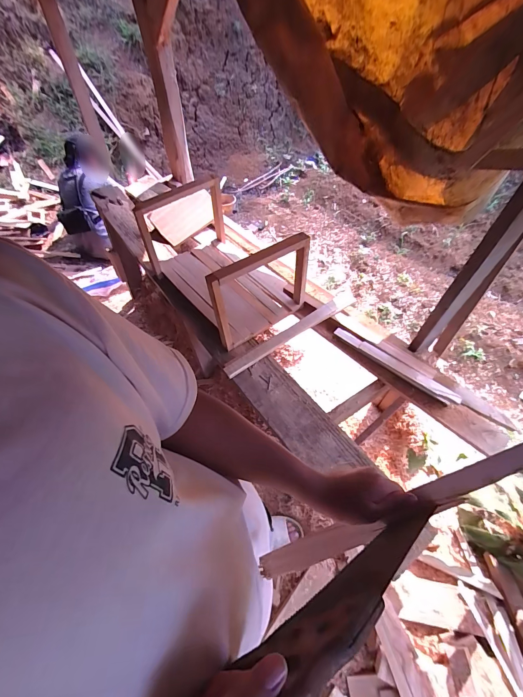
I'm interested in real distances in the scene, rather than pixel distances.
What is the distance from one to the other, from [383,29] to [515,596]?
5.715ft

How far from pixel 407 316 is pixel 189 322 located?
6.507 ft

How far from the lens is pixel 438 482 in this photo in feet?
1.422

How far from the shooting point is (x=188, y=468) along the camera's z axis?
0.386m

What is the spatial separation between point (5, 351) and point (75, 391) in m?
0.045

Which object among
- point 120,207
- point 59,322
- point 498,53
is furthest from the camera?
point 120,207

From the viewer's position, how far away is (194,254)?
4.332 feet

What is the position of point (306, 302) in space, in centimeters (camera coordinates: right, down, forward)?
(16.1, -16.4, 111.5)

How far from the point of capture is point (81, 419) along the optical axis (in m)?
0.204

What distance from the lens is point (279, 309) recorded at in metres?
1.124

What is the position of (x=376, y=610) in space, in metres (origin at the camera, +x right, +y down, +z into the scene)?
(0.101, 0.232, 0.275)

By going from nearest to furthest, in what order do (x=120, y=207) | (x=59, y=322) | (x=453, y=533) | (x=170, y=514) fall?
(x=59, y=322)
(x=170, y=514)
(x=453, y=533)
(x=120, y=207)

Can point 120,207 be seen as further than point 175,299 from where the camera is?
Yes

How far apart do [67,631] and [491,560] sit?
1402 mm

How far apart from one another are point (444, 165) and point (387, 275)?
2044 millimetres

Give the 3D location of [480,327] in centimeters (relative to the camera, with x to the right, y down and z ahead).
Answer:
(163.8, -16.1, 233.5)

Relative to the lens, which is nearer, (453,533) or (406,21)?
(406,21)

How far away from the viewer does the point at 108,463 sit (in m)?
0.204

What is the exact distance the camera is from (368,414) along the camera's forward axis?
1.415 m

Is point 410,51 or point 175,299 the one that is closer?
point 410,51

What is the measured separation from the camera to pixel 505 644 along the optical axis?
3.142 ft

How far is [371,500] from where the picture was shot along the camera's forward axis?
427 millimetres

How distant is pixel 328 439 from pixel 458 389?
1.387ft
